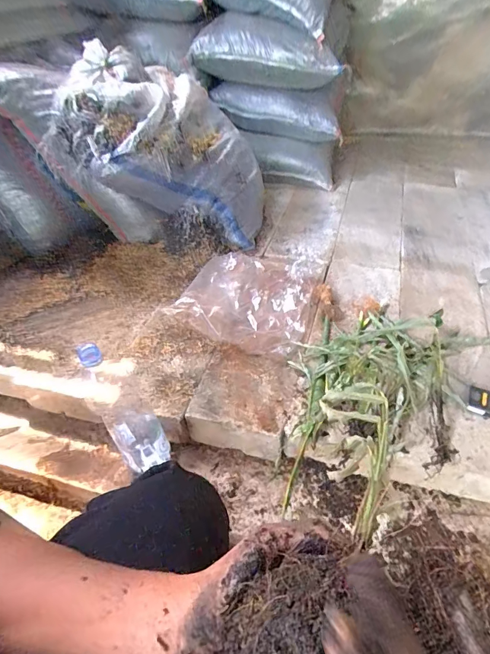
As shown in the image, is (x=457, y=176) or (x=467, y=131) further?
(x=467, y=131)

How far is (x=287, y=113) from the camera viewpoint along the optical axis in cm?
140.3

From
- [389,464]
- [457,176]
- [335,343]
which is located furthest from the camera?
[457,176]

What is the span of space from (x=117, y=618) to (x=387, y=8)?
91.20 inches

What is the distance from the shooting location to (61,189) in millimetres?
1069

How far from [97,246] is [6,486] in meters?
0.68

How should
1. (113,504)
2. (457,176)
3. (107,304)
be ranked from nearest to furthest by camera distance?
(113,504)
(107,304)
(457,176)

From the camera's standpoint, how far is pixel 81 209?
3.640 feet

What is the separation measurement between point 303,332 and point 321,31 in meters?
1.06

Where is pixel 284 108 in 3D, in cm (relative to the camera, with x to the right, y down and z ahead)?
(14.6, -78.9, 140.2)

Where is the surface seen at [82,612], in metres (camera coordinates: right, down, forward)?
(-0.105, 0.184, 0.246)

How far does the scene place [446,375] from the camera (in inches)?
30.79

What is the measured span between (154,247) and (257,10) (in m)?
0.80

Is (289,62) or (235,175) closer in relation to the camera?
(235,175)

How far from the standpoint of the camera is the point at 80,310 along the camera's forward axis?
1.02m

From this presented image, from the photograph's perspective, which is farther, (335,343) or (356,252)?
(356,252)

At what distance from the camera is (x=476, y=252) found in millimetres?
1110

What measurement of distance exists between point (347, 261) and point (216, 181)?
1.447 ft

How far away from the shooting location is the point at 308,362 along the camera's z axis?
0.85m

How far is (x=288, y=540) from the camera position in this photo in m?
0.24

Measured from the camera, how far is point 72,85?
94.1 cm

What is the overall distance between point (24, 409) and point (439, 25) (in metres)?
2.05

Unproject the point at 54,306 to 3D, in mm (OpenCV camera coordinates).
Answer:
(-498, -52, 1027)
